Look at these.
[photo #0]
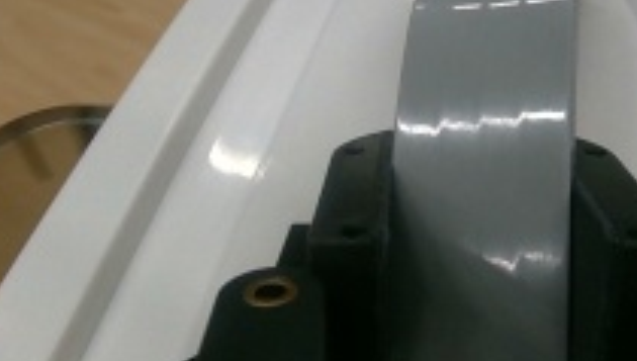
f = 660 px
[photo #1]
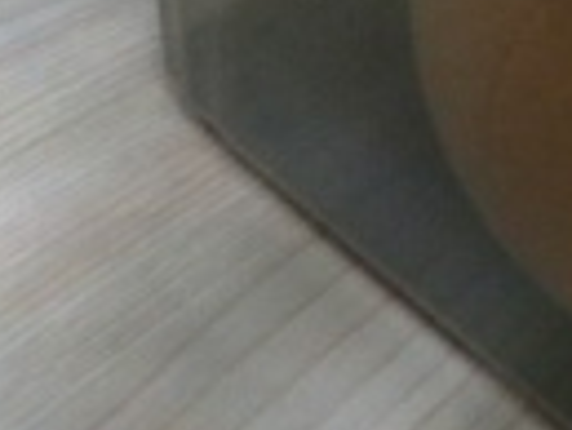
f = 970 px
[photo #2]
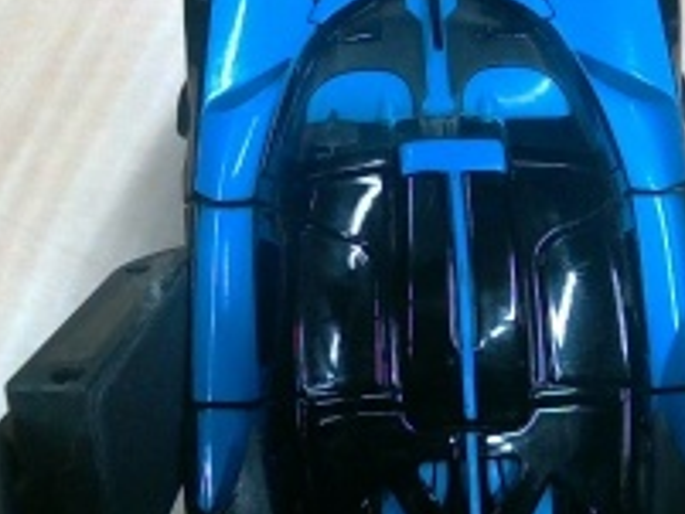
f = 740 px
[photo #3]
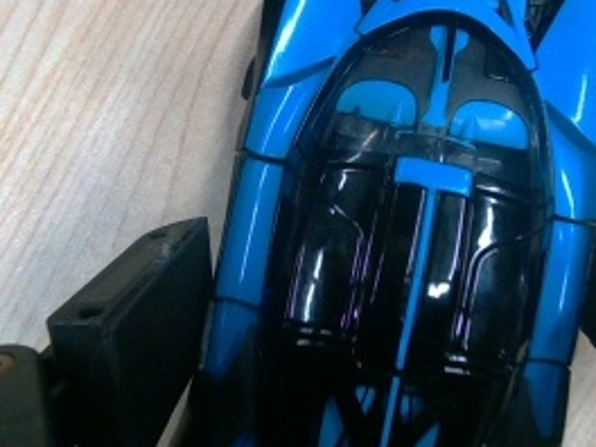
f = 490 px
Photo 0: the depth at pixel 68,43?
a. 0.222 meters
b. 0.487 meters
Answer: b.
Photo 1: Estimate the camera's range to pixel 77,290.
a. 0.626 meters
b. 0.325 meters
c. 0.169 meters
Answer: c.
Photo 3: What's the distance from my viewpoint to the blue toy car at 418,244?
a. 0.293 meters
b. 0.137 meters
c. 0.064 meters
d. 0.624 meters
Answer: c.
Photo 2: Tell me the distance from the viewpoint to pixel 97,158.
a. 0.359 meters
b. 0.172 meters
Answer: b.
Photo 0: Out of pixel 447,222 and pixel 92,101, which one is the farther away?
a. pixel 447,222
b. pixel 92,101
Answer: b.
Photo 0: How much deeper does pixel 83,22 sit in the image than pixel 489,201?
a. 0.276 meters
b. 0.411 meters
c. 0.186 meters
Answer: b.
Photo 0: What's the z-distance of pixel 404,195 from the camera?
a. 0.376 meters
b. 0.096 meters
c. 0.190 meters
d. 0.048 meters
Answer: b.
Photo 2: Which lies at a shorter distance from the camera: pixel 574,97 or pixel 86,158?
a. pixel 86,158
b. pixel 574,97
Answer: b.
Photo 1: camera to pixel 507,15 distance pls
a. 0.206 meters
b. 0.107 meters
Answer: b.
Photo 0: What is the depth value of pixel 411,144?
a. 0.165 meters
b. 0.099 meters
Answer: b.
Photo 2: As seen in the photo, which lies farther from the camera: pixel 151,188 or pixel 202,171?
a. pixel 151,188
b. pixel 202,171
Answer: a.
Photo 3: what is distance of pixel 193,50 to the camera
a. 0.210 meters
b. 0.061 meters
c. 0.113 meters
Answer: c.
